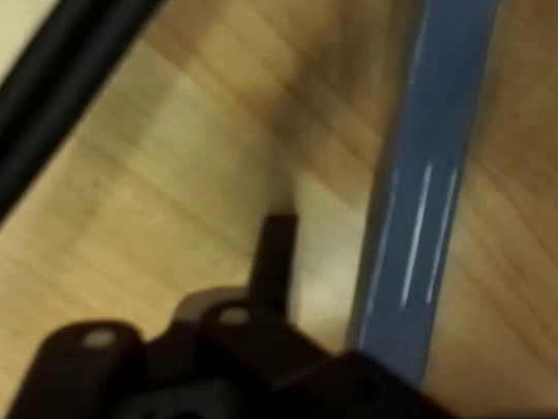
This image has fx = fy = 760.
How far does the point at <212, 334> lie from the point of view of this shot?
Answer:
4.5in
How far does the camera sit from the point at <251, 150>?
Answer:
6.4in
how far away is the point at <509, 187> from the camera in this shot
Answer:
6.5in
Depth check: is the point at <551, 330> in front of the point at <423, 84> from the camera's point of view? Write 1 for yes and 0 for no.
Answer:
0
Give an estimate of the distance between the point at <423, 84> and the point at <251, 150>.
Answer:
1.5in
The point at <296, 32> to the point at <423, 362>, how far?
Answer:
3.1in
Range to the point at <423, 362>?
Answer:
6.8in
